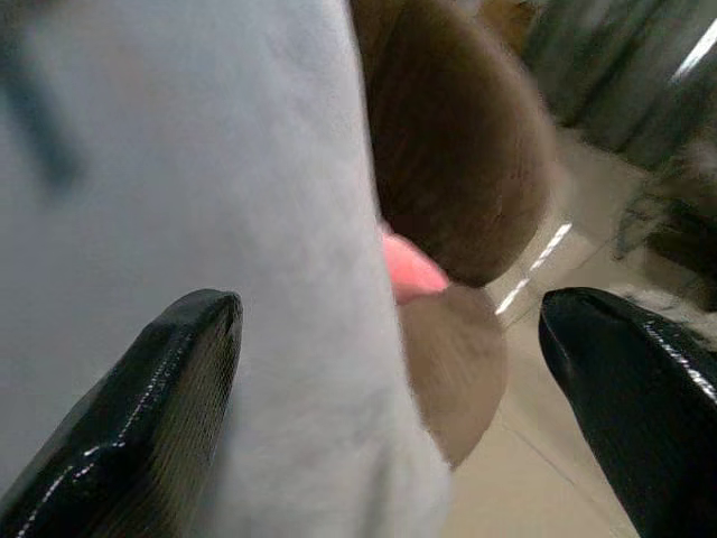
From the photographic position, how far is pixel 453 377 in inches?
20.76

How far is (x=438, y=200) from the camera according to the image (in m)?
0.628

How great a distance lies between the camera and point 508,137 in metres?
0.579

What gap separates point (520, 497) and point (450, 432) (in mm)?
491

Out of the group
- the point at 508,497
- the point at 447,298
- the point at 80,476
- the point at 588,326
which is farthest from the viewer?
the point at 508,497

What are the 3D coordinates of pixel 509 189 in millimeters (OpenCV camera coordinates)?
(193, -98, 586)

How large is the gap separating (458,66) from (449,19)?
0.256 ft

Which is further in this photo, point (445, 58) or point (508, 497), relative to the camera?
point (508, 497)

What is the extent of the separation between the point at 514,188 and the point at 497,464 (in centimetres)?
57.9

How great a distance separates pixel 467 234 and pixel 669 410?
0.568m

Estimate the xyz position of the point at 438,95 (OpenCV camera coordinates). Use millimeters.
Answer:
(106, -228, 607)

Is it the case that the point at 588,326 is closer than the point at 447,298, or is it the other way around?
the point at 588,326

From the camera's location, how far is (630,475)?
76 mm

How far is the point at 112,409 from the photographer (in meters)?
0.061

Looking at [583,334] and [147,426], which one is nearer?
[147,426]

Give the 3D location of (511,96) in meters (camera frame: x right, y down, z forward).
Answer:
(0.197, -0.219, 0.587)

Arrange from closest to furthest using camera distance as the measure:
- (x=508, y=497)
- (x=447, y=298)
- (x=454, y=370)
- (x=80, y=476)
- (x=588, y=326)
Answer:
(x=80, y=476) < (x=588, y=326) < (x=454, y=370) < (x=447, y=298) < (x=508, y=497)

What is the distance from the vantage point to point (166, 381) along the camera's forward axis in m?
0.066

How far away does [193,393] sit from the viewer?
0.237ft

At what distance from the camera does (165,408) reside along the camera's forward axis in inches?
2.50

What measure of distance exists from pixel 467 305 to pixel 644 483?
584 mm

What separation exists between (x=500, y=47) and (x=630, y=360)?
0.652 meters

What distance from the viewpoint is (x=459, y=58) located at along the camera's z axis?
600mm
